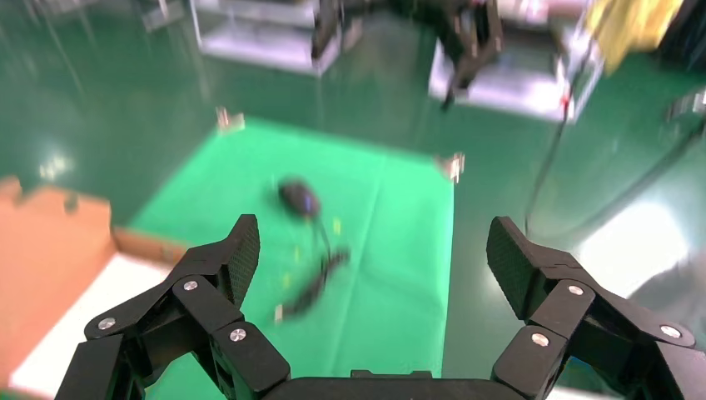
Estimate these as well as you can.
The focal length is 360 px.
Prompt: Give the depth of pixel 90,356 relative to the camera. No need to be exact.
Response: Somewhere near 8 cm.

